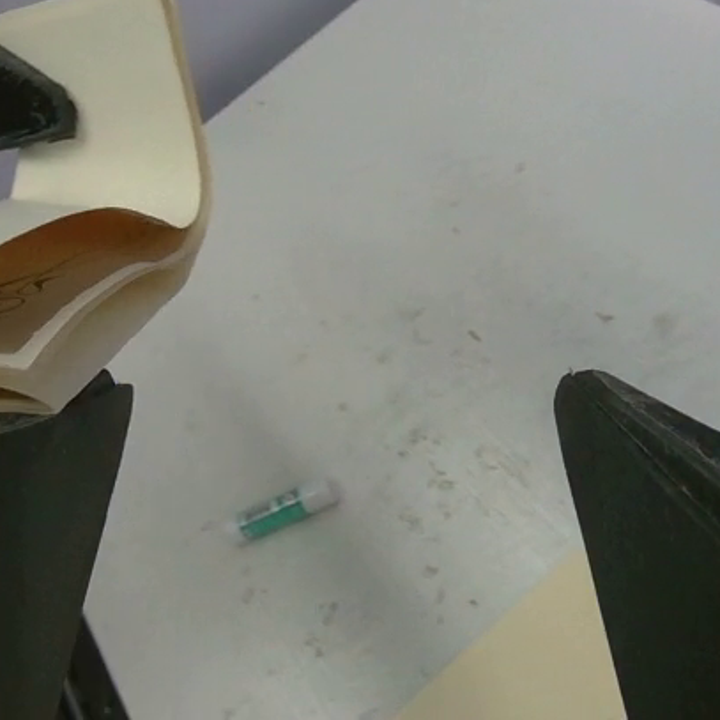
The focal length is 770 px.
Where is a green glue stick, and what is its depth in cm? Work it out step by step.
Position in the image: (305, 499)
Endpoints: (231, 534), (335, 486)
Size in the image = √((335 - 231)² + (534 - 486)²) = 115 px
True size ≈ 8.4 cm
Distance = focal length · true size / size in the image = 770 · 8.4 / 115 = 56.2 cm
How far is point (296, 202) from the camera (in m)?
0.692
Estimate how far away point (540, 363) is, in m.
0.535
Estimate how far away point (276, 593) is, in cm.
51.3
